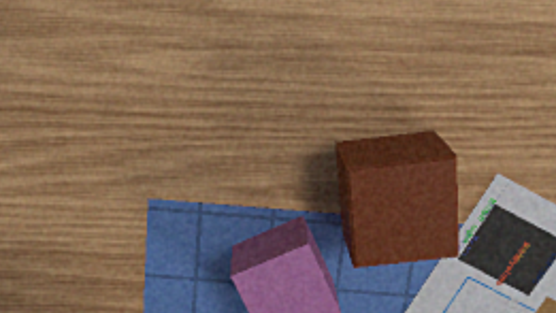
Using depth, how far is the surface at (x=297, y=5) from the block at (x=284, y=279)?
3.5 inches.
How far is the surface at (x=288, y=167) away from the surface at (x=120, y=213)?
2.5 inches.
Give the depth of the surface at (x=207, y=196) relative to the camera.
11.1 inches.
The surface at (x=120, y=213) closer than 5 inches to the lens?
No.
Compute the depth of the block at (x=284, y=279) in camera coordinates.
10.2 inches.
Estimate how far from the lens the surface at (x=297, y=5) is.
10.5 inches.
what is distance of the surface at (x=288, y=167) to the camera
11.0 inches.
